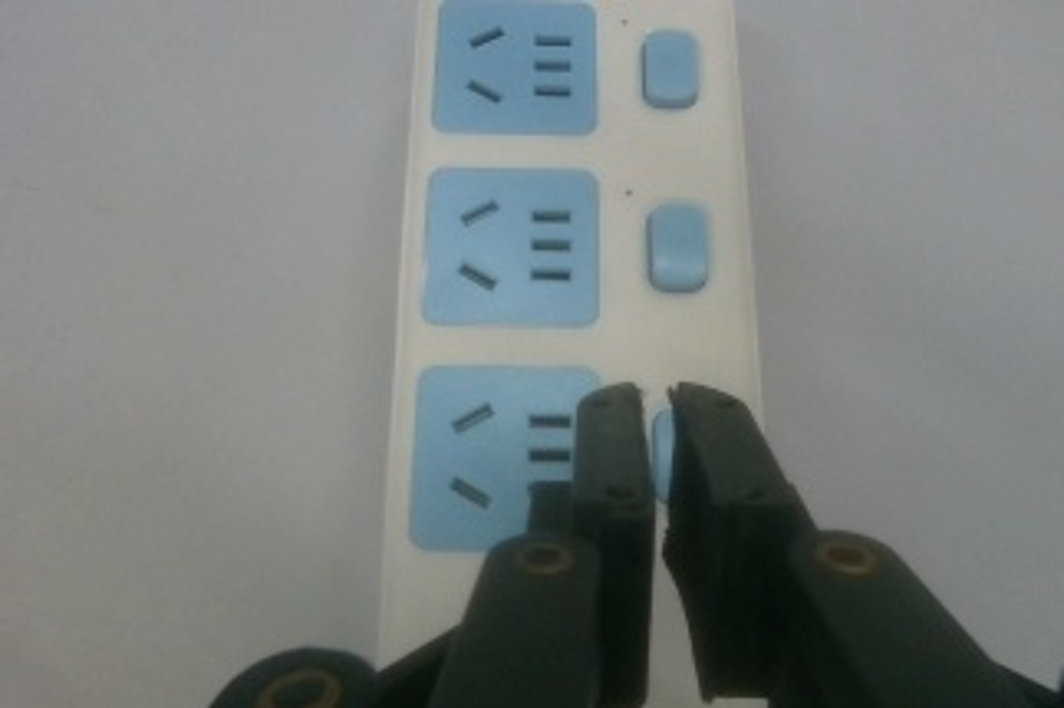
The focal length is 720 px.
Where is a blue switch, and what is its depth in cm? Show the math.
Position in the image: (667, 47)
Endpoints: (644, 69), (696, 69)
Apparent span = 696 - 644 = 52 px
Physical span ≈ 1.1 cm
Depth = focal length × physical span / apparent span = 720 × 1.1 / 52 = 15.2 cm
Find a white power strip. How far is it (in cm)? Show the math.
Position in the image: (574, 268)
Endpoints: (399, 324), (754, 343)
Apparent span = √((754 - 399)² + (343 - 324)²) = 356 px
Physical span ≈ 6.9 cm
Depth = focal length × physical span / apparent span = 720 × 6.9 / 356 = 14.0 cm
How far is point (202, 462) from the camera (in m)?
0.156
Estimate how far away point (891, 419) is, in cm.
16.8
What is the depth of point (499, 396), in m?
0.133
